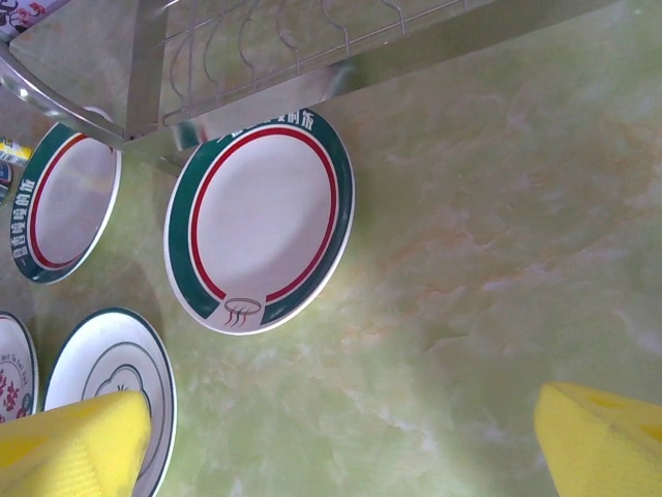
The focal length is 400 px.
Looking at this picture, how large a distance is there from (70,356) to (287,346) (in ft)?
0.787

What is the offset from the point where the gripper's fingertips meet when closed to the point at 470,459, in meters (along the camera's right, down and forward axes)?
(0.072, 0.078, 0.125)

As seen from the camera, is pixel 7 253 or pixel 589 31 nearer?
pixel 589 31

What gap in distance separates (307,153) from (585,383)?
0.227 meters

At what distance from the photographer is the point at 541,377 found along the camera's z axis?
21.0 cm

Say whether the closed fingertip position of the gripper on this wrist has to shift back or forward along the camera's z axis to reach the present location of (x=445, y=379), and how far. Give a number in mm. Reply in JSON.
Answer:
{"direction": "forward", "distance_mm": 140}

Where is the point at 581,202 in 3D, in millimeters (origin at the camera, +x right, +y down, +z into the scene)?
(135, -26, 218)

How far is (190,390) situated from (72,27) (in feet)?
1.795

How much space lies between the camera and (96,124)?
297 mm

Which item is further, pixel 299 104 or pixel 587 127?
pixel 299 104

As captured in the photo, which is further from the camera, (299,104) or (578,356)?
(299,104)

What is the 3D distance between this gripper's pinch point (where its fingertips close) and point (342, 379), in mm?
176

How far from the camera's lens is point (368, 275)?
269mm

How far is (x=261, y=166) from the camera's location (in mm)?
328

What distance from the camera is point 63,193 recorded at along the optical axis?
18.45 inches

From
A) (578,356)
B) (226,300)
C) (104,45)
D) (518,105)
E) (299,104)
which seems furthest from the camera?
(104,45)

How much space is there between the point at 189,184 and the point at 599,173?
0.987ft

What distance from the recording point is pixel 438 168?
26.1cm

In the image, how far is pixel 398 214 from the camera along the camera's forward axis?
268 millimetres

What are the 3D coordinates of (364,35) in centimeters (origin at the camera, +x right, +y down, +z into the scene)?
(2.4, -16.5, 31.0)

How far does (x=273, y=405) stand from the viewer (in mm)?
283

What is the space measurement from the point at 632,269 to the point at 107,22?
0.624 meters

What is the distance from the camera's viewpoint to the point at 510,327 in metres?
0.222

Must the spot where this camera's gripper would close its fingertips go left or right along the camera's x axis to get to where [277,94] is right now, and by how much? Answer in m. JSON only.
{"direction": "left", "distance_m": 0.038}

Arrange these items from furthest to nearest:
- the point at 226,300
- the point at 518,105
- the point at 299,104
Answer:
the point at 226,300 > the point at 299,104 > the point at 518,105

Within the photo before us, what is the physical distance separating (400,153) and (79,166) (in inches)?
15.38

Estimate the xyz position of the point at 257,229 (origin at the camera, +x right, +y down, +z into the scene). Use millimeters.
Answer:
(-60, -16, 318)
